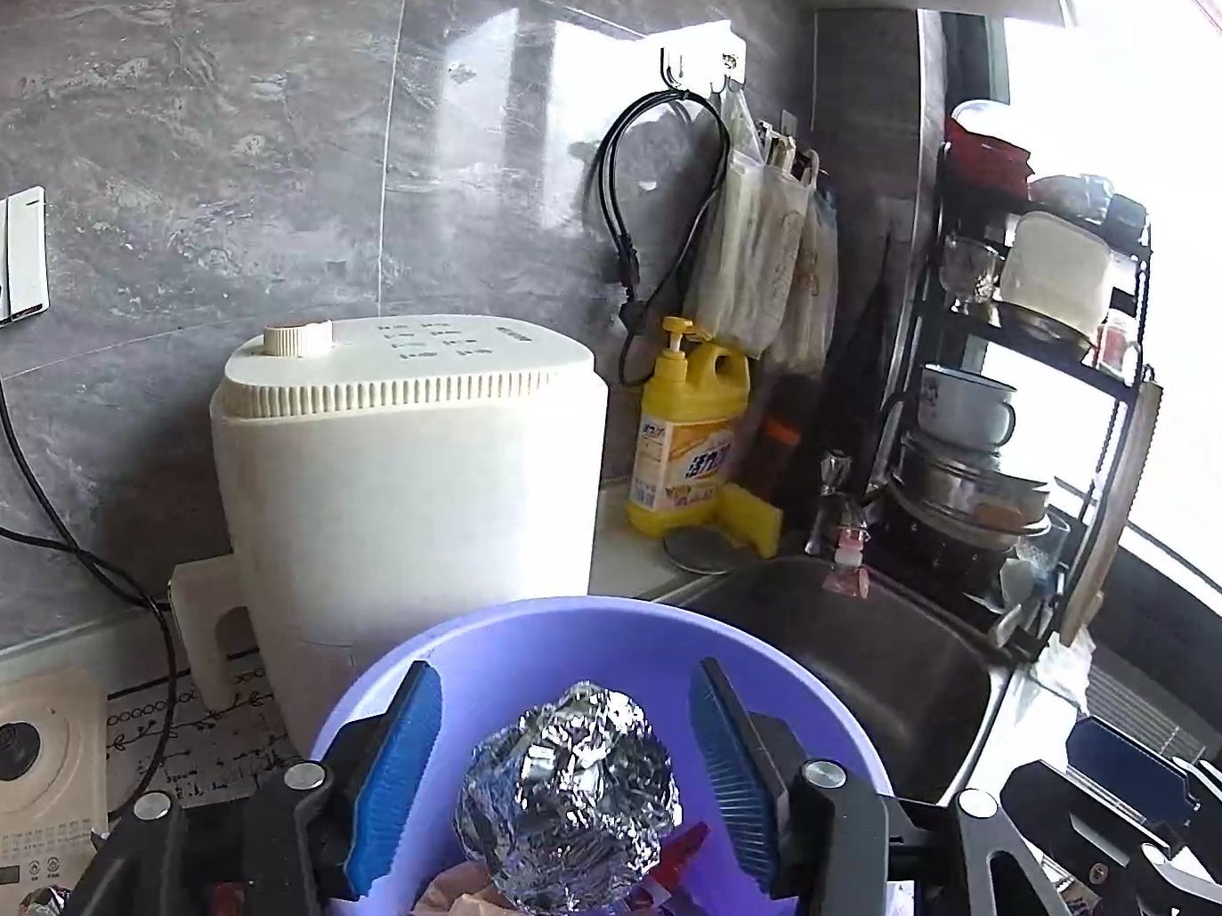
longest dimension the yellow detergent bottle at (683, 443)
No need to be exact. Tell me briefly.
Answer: 229 millimetres, roughly.
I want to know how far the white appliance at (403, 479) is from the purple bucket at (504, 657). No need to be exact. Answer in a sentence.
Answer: I'd say 85 millimetres.
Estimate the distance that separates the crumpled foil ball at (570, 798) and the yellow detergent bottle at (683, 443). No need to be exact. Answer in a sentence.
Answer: My estimate is 496 millimetres.
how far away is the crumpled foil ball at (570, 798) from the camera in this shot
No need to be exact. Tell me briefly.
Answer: Looks like 102 millimetres.
